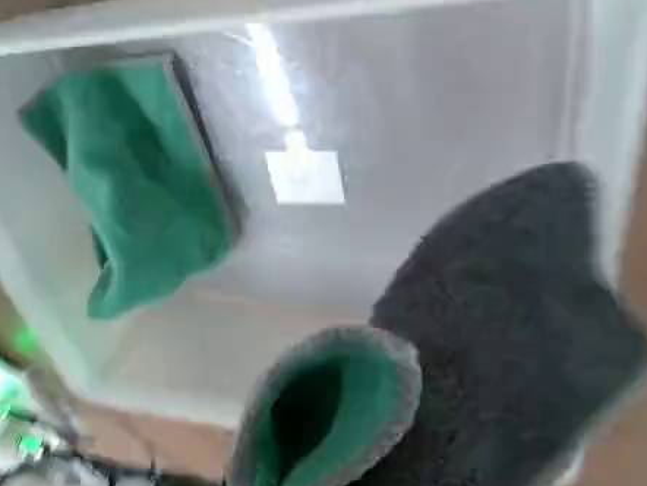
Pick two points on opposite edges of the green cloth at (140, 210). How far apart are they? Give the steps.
Actual size ≈ 13.5 cm
Endpoints: (91, 68), (169, 294)
Apparent size = √((169 - 91)² + (294 - 68)²) = 239 px
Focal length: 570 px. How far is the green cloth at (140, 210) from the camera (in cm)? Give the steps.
Distance = focal length · actual size / apparent size = 570 · 13.5 / 239 = 32.2 cm
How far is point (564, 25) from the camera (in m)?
0.24
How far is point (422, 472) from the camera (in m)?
0.14
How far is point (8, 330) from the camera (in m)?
0.60
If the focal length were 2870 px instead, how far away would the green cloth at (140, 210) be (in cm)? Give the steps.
Distance = focal length · actual size / apparent size = 2870 · 13.5 / 239 = 162.1 cm
